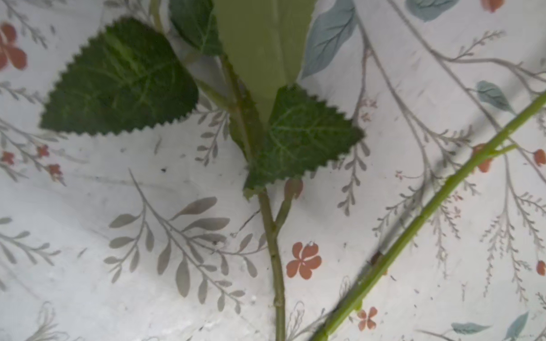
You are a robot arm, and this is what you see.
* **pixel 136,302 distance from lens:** 0.118 m
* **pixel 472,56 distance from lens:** 0.146 m
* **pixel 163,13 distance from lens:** 0.116 m
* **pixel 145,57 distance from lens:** 0.091 m
